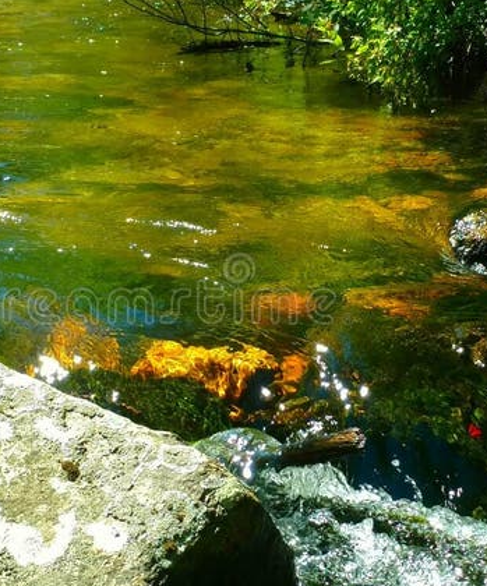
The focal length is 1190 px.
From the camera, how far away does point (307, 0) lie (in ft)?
31.1

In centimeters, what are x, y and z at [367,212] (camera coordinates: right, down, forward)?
(64, -42, 623)

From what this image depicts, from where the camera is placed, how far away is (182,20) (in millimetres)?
11560

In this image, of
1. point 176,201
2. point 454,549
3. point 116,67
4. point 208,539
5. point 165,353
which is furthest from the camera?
point 116,67

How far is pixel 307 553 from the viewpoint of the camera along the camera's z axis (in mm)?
3588

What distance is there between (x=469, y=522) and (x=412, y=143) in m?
4.13

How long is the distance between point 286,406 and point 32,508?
1793 mm

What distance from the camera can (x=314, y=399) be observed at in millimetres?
4482

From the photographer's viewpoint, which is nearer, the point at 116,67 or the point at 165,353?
the point at 165,353

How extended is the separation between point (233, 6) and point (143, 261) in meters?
6.09

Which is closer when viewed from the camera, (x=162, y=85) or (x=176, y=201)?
(x=176, y=201)

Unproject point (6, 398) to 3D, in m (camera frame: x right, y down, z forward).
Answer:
(-0.62, 0.27, 3.05)

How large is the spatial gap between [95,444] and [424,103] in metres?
6.25

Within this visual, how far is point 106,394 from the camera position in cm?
441

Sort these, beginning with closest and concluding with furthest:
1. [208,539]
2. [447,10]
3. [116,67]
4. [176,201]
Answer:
[208,539], [176,201], [447,10], [116,67]

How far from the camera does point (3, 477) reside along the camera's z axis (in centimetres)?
286

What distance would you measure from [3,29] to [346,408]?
26.0ft

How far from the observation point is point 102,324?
4807mm

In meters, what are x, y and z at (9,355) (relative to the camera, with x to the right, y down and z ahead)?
(-0.90, 0.24, 4.53)

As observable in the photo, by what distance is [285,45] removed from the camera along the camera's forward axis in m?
11.0

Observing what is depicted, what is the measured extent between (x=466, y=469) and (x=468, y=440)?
15cm

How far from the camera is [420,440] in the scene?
168 inches
